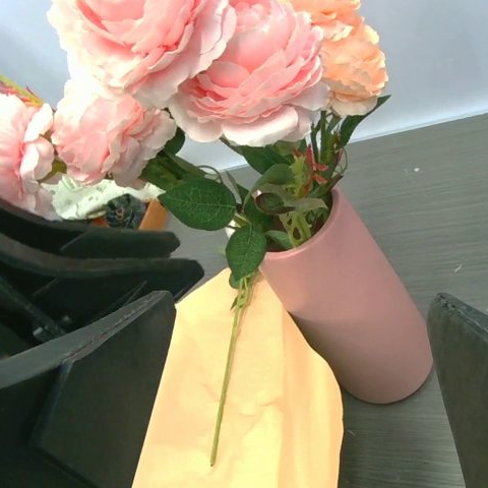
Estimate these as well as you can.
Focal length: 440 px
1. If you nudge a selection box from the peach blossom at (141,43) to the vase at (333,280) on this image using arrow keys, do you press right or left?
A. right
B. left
A
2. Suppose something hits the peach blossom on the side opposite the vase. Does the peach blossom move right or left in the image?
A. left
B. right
B
